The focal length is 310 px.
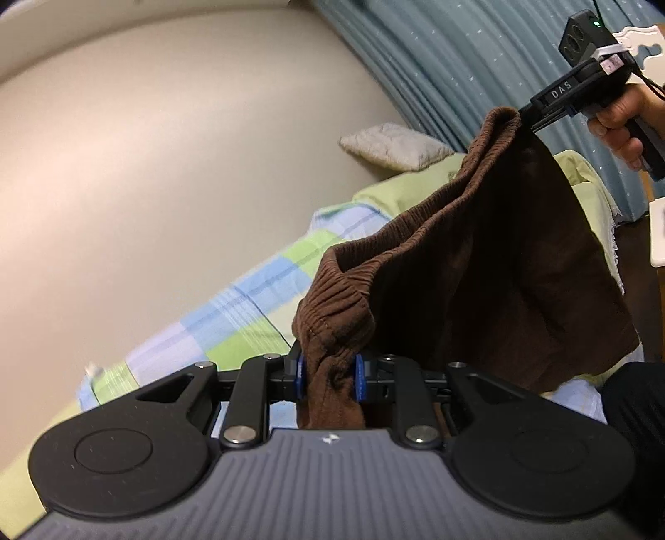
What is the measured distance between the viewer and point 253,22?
1.320 metres

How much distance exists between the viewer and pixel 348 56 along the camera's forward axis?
1635 millimetres

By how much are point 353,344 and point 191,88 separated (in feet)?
4.564

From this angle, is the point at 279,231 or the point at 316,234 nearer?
the point at 316,234

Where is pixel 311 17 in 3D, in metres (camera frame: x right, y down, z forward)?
(-0.149, -1.732, 1.575)

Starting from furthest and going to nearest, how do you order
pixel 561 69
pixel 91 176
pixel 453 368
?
pixel 561 69 > pixel 91 176 > pixel 453 368

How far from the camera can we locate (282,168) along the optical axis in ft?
3.910

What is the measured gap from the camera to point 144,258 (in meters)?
0.838

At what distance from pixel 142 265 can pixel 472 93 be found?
178.9 cm

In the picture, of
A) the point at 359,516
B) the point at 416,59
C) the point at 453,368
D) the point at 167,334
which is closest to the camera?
the point at 359,516

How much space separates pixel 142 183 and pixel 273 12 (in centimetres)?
147.7

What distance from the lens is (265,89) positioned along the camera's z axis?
125.0 centimetres

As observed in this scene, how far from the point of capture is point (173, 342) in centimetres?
62.2

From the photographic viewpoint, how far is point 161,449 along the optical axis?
5.0 centimetres

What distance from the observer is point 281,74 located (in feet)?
4.329

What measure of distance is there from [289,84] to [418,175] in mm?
800

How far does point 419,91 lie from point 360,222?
1217mm

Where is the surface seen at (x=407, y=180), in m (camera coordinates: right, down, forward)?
(0.283, -0.352, 1.130)

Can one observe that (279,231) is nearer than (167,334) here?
No

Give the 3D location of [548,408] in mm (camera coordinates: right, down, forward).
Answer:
(56, 36, 60)

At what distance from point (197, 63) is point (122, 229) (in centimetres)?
87.9

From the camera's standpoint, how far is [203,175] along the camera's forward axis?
1.009m

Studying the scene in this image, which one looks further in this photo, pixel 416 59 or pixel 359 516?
pixel 416 59
